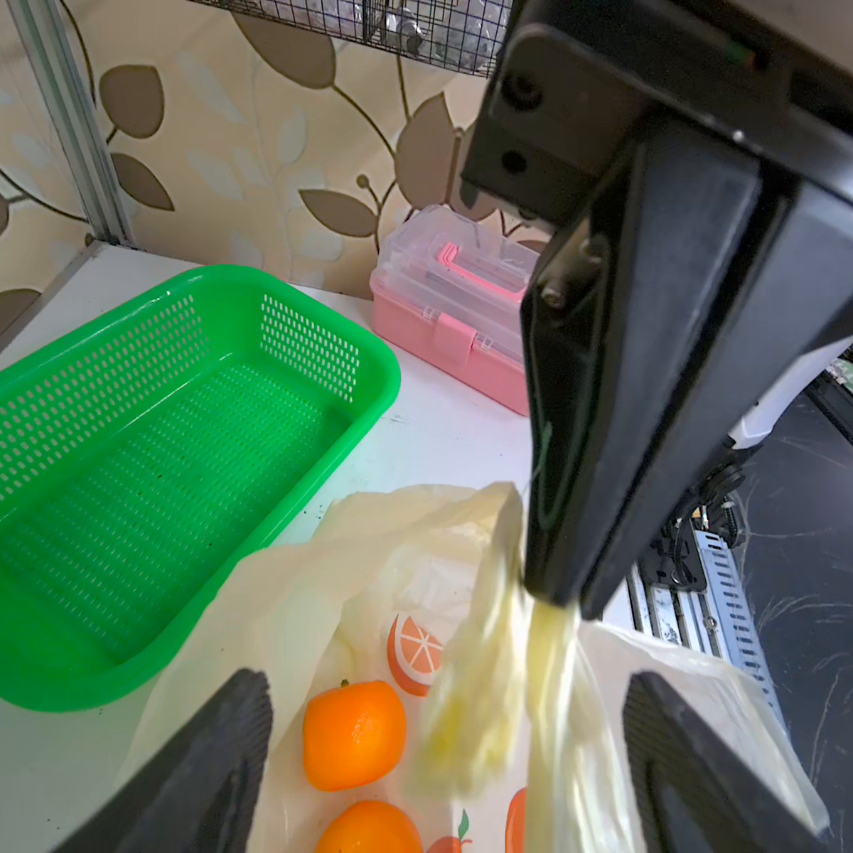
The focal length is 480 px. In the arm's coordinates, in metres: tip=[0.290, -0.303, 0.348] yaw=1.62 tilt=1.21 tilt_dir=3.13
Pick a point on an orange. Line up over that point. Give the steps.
Orange: at (355, 718)
Where the gripper would land: (384, 825)
Gap right in the picture ≈ -0.025 m
Gap up in the picture ≈ 0.054 m
Picture right, in the arm's axes = (cos(yaw), sin(yaw)) = (cos(1.62), sin(1.62)) = (-0.049, 0.999)
Picture up, in the arm's axes = (-sin(yaw), cos(yaw)) = (-0.999, -0.049)
Move = gap right × picture right + gap up × picture up = -0.025 × (-0.049, 0.999) + 0.054 × (-0.999, -0.049) = (-0.053, -0.028) m
Goal = tip + move = (0.290, -0.303) + (-0.053, -0.028) = (0.237, -0.331) m
Length of the move = √((-0.053)² + (-0.028)²) = 0.060 m
Lined up already (within 0.02 m)? 0.060 ≥ 0.02, so no
